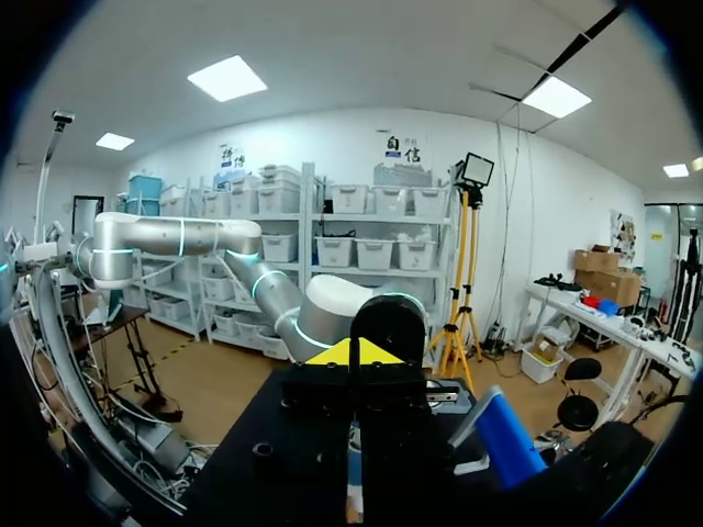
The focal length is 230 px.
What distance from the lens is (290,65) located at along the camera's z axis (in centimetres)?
139.0

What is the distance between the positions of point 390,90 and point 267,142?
1.48m

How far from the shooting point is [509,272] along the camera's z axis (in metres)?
2.23

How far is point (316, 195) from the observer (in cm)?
205.8

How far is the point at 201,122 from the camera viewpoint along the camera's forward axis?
2.12m

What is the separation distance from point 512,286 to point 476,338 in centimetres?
87.6

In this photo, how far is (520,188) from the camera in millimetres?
2113

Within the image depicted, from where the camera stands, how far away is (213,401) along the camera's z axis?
1.25 meters

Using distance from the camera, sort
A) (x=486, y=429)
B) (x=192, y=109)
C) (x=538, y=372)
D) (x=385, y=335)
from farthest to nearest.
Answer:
(x=192, y=109)
(x=538, y=372)
(x=486, y=429)
(x=385, y=335)

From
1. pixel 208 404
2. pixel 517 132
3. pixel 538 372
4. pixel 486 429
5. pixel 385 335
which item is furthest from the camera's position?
pixel 517 132

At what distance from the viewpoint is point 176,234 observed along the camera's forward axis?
1.439 ft

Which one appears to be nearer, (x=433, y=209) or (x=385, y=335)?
(x=385, y=335)

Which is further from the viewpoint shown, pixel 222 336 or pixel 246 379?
pixel 222 336

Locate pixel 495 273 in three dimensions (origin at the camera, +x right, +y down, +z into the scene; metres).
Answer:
(1.543, 0.190, 2.230)

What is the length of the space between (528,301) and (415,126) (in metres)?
2.26

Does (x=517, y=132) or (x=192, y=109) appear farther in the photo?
(x=517, y=132)

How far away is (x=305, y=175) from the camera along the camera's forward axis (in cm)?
178.0

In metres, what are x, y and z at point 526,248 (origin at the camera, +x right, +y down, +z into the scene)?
(1.994, -0.095, 2.181)

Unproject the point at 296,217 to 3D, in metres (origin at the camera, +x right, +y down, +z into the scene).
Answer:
(-0.492, -0.317, 1.830)

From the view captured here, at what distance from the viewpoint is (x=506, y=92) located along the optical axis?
1.42 m

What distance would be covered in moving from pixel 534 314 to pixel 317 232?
2.78m

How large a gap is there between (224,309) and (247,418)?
2.25 metres

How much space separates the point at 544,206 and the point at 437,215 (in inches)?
68.04
